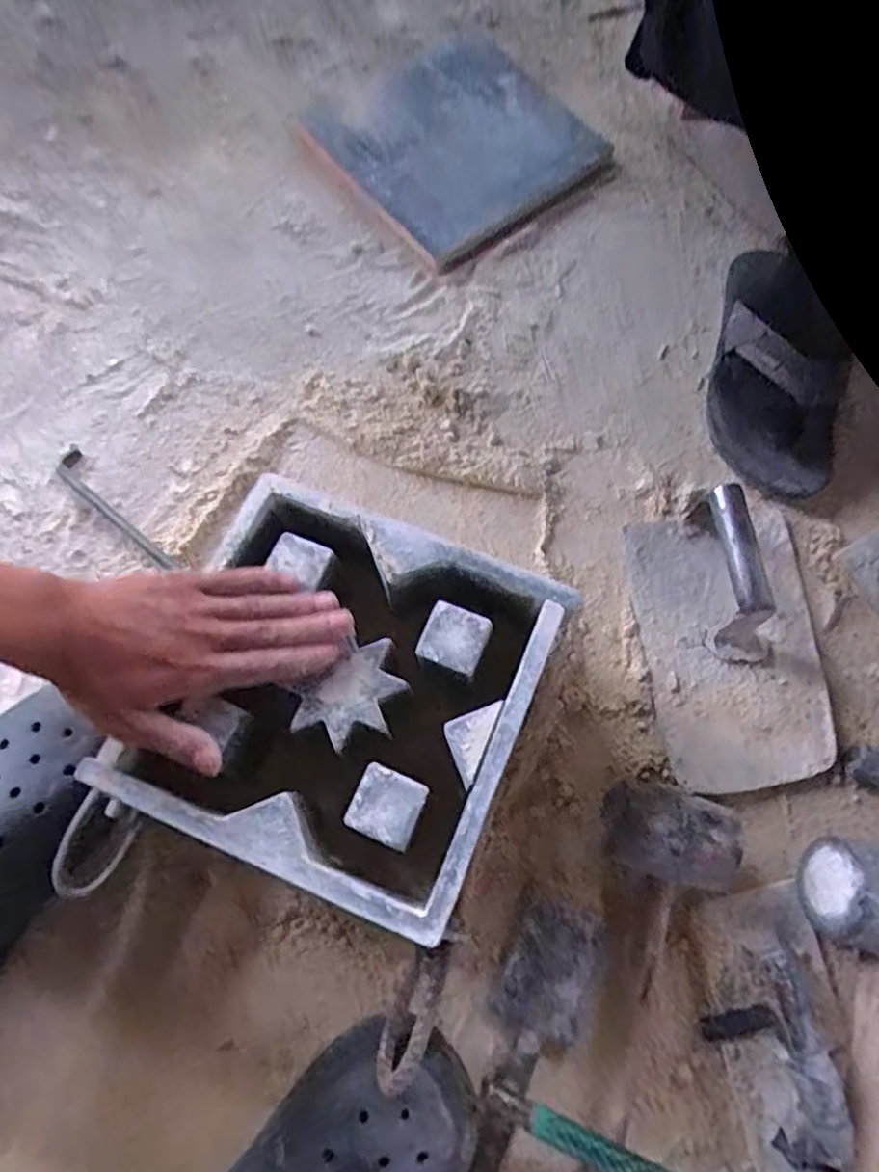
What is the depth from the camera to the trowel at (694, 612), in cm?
52.0
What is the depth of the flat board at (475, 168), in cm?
73.2
